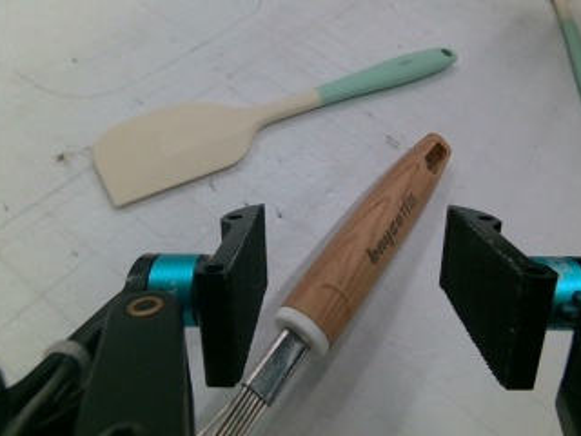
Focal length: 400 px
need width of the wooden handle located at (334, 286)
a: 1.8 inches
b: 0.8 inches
b: 0.8 inches
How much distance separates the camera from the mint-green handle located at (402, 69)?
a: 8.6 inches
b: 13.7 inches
a: 8.6 inches
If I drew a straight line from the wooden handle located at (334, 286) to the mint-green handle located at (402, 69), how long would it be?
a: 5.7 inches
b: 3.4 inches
a: 5.7 inches
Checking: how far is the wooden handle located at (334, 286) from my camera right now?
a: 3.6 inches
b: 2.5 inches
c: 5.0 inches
c: 5.0 inches
